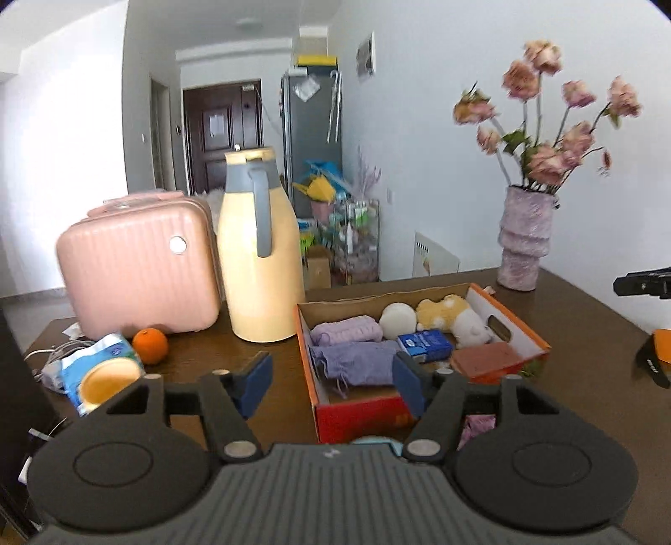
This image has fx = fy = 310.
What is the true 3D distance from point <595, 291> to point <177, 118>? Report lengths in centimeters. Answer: 470.0
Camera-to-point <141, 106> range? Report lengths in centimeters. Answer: 226.0
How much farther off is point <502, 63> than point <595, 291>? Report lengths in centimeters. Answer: 15.7
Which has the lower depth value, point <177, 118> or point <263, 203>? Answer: point <263, 203>
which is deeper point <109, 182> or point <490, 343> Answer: point <109, 182>
